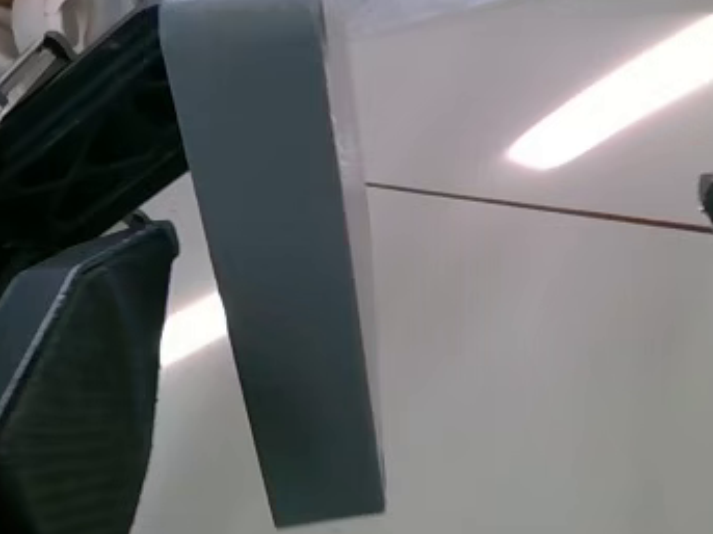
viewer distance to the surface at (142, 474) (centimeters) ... 9.4
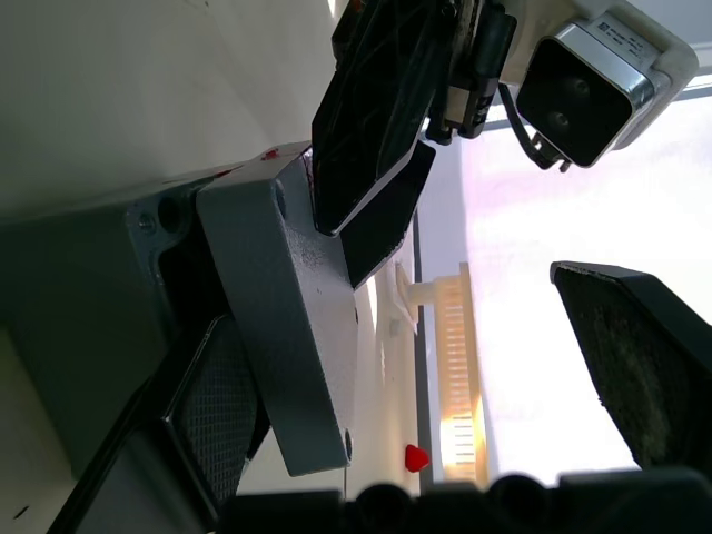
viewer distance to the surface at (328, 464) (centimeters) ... 9.8
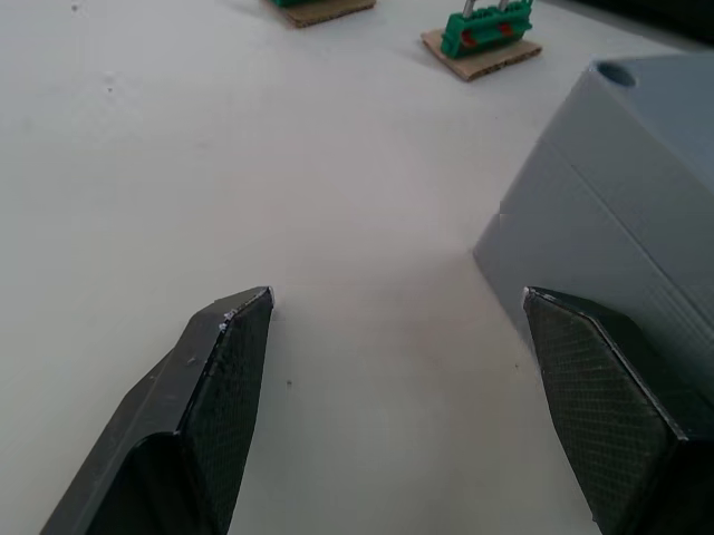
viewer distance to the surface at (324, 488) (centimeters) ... 8.4
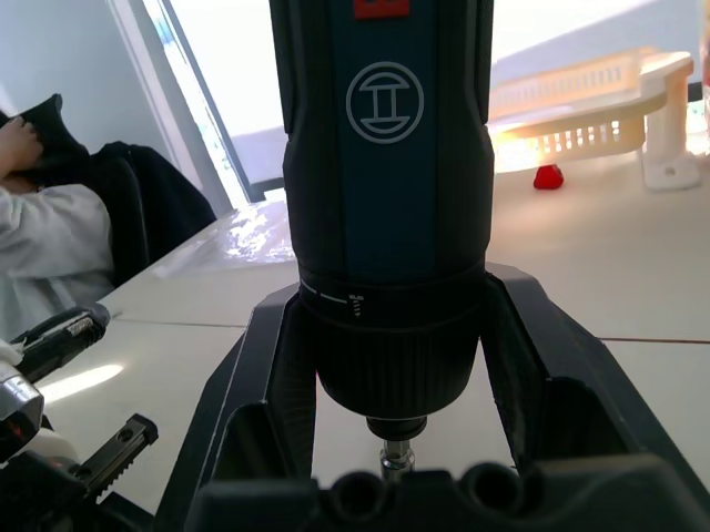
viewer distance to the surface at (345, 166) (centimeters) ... 6.8
